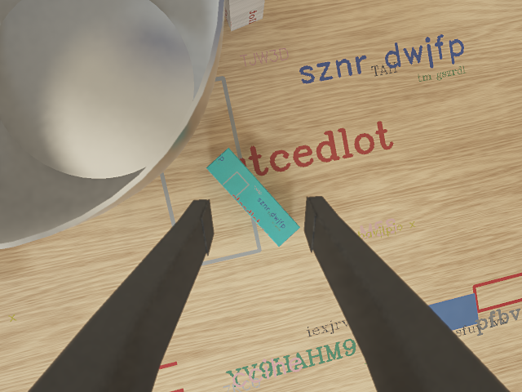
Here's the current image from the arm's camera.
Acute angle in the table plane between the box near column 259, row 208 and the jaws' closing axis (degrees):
49
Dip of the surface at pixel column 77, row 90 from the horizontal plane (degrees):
0
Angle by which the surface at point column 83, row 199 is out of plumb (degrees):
20
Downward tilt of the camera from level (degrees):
84
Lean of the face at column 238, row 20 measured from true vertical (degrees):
0
